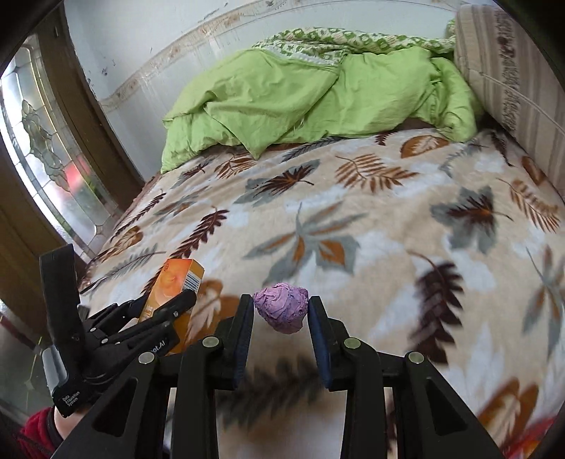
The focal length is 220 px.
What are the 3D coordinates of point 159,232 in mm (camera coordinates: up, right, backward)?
(24, -270, -437)

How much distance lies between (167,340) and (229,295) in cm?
13.4

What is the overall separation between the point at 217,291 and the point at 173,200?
1.224 feet

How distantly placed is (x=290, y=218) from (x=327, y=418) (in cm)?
27.5

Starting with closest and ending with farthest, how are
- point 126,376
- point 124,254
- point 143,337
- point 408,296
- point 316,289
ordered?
point 126,376, point 143,337, point 408,296, point 316,289, point 124,254

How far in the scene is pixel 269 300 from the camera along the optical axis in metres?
0.119

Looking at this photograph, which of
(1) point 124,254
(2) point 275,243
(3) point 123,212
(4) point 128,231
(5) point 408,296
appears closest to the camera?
(5) point 408,296

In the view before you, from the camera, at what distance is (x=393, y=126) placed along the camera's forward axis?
17.61 inches

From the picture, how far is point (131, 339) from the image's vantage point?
123mm

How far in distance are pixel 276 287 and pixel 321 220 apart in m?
0.208

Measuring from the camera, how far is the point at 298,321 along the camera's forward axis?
0.385 ft

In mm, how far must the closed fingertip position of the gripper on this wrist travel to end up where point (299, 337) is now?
91

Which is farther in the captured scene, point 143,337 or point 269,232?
point 269,232

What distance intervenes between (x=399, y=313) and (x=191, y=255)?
0.317 m

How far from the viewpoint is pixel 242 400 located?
16.4 centimetres

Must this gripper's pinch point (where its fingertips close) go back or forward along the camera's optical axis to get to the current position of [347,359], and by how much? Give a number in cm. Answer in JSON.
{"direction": "back", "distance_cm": 6.2}

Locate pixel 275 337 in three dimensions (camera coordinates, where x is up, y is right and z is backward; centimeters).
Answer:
(-9.5, -0.3, -20.6)

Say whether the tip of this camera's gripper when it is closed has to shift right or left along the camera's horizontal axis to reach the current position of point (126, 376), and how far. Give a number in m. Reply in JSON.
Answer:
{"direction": "left", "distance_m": 0.051}

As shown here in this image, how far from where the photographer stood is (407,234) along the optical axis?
0.785 feet

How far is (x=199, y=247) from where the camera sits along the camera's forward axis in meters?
0.355

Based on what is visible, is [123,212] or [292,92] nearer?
[292,92]

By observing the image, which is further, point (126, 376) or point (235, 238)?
point (235, 238)

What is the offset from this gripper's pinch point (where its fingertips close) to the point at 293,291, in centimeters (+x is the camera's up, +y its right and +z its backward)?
(1.0, 0.7, 0.9)

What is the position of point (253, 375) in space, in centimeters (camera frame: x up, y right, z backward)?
(-12.7, -2.4, -18.0)

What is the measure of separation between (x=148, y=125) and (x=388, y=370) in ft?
4.240

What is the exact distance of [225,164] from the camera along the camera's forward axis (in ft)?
1.859

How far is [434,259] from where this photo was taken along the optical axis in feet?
0.663
